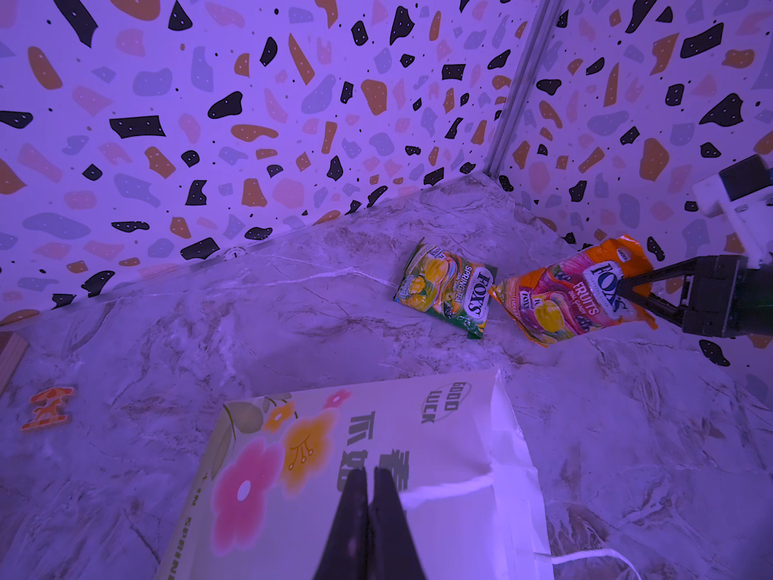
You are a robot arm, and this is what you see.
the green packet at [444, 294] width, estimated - 14 centimetres
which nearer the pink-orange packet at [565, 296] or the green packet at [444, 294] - The pink-orange packet
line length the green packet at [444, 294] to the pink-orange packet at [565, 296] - 16 centimetres
